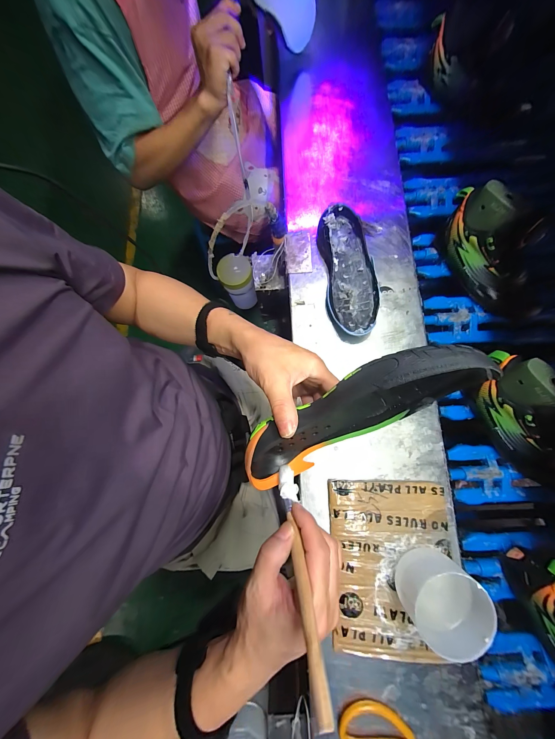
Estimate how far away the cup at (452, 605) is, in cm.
33.1
